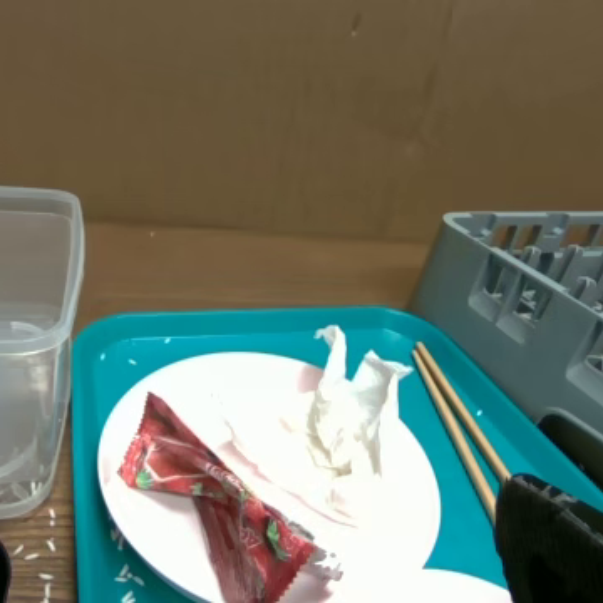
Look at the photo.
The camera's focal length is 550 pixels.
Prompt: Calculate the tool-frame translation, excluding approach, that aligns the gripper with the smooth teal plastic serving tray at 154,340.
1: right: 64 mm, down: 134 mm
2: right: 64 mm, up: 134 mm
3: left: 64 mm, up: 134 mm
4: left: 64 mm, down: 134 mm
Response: 4: left: 64 mm, down: 134 mm

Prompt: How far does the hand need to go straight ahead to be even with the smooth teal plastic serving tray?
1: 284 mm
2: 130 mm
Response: 1: 284 mm

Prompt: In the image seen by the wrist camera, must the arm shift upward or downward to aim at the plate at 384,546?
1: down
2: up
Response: 1: down

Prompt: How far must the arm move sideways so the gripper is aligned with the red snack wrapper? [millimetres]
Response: right: 9 mm

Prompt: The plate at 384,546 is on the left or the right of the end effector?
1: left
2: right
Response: 2: right

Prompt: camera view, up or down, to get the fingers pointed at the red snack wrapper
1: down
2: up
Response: 1: down

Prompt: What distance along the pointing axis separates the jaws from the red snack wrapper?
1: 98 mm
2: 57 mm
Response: 1: 98 mm

